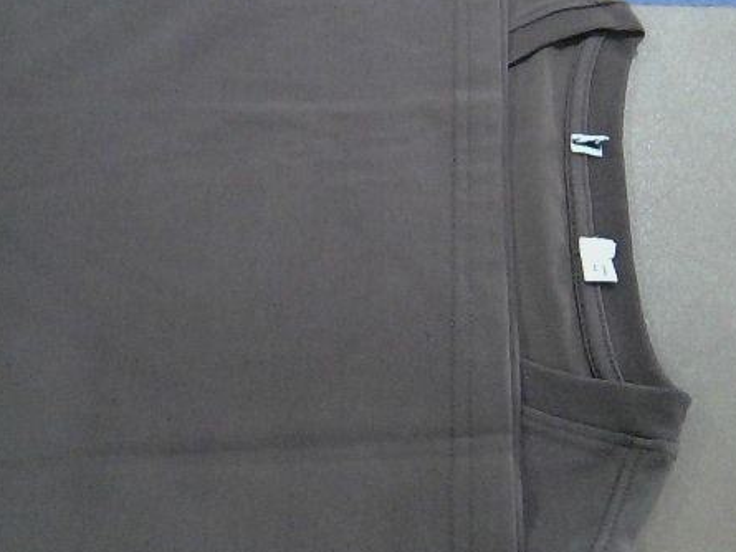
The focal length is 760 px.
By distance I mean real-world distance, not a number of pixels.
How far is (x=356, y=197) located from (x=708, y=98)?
155mm

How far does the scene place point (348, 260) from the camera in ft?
0.990

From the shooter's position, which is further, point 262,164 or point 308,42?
point 308,42

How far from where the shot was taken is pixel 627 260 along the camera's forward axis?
29.5 cm

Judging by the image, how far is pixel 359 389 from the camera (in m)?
0.276

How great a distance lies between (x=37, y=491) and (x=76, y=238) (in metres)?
0.105

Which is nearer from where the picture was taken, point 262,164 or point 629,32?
point 262,164

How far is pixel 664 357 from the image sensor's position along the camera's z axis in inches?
10.87

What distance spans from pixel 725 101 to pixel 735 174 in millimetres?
37

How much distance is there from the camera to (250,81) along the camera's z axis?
34.9cm

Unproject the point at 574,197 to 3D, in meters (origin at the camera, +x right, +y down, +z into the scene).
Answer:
(0.082, -0.031, 0.310)

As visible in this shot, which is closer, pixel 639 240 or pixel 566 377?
pixel 566 377

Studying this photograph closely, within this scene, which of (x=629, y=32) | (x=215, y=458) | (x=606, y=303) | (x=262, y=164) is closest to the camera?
(x=215, y=458)

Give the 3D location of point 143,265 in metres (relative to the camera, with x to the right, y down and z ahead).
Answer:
(-0.091, -0.004, 0.306)

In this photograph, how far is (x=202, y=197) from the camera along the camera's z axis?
321 millimetres

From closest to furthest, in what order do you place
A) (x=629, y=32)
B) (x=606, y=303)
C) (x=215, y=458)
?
(x=215, y=458)
(x=606, y=303)
(x=629, y=32)

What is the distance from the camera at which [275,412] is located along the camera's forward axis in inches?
10.76

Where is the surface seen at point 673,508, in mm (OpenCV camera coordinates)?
(99, 76, 251)

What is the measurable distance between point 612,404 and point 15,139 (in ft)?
0.906

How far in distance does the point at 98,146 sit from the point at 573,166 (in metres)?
0.205

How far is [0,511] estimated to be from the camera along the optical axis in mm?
261

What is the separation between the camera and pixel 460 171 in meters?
0.319

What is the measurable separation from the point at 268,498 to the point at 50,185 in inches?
6.71
